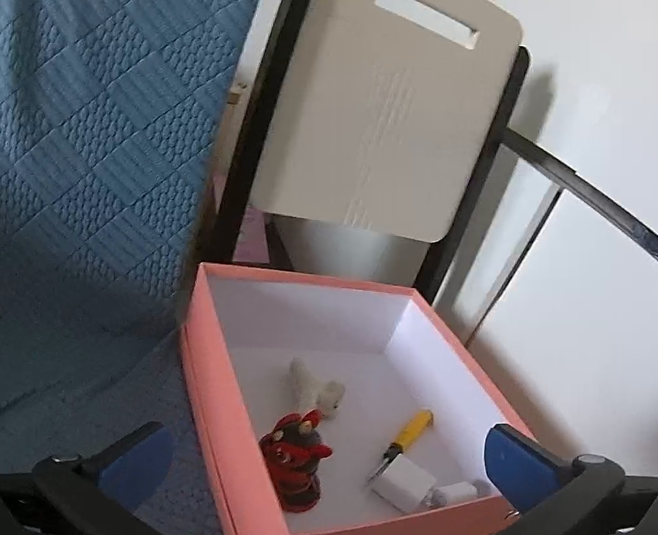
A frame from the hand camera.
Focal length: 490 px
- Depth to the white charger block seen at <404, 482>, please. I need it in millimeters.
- 464 mm
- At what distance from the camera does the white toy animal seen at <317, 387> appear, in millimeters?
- 536 mm
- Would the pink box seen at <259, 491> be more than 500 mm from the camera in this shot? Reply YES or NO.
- NO
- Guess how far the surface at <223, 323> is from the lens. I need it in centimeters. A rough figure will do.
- 57 cm
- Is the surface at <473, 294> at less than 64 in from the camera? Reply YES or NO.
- YES
